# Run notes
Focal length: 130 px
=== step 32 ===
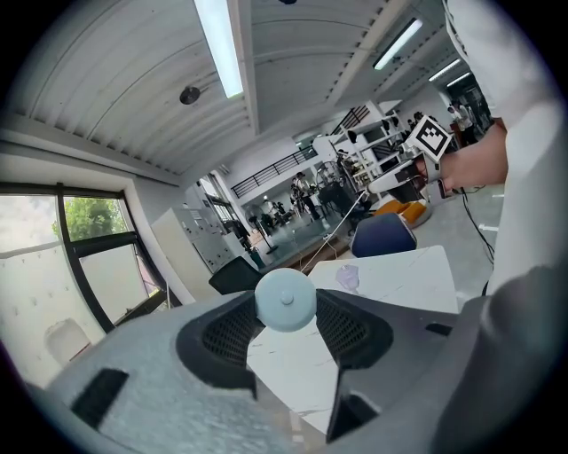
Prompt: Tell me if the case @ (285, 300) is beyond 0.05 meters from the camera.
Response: Yep

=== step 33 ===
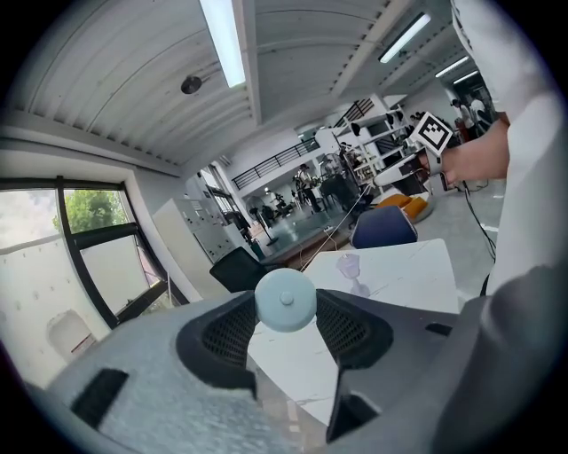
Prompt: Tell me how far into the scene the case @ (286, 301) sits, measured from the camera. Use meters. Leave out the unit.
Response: 0.08

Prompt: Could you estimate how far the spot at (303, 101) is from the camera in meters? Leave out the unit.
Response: 2.17

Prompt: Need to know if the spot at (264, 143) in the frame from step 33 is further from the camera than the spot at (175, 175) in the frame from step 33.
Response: Yep

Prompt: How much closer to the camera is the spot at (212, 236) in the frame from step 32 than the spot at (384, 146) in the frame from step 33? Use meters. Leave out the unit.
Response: 2.30

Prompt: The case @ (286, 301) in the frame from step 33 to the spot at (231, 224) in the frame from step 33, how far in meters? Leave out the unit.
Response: 2.70

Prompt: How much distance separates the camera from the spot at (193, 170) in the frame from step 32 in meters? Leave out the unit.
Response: 2.36

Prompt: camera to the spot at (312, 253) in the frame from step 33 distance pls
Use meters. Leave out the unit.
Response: 2.44

